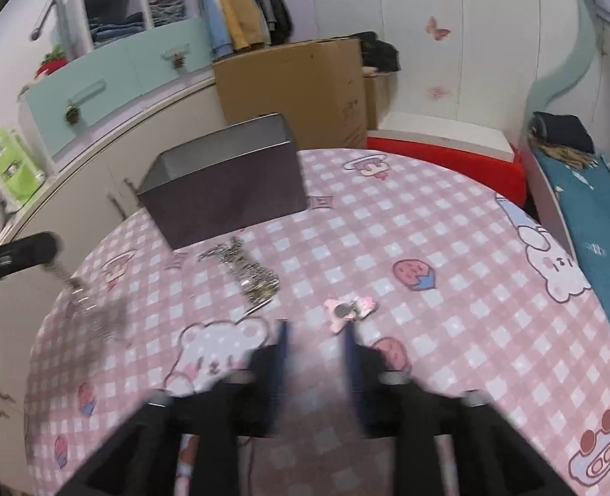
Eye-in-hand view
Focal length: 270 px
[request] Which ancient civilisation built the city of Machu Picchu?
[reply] The Inca
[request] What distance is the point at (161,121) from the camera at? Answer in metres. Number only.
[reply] 0.692
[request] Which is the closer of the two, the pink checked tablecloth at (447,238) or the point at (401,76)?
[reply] pink checked tablecloth at (447,238)
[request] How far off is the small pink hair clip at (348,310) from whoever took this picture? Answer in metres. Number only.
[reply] 0.164
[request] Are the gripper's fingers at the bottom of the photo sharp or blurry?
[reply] Blurry
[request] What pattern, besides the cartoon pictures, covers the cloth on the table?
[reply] Pink and white checks
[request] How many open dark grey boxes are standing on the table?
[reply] One
